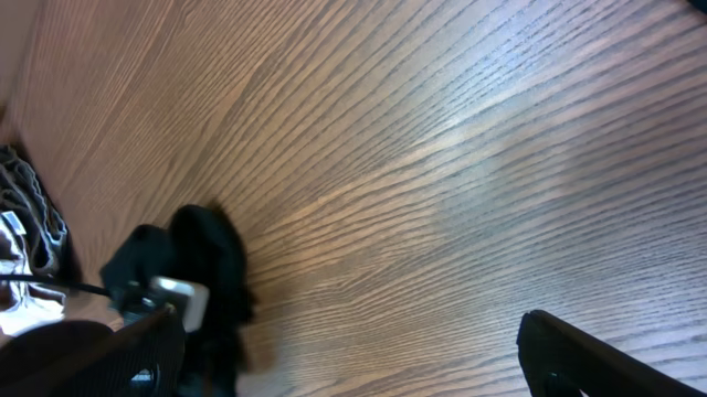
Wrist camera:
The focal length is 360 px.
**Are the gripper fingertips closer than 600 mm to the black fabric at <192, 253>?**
yes

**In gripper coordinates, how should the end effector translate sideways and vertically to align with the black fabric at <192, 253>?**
left by 157 mm, down by 125 mm

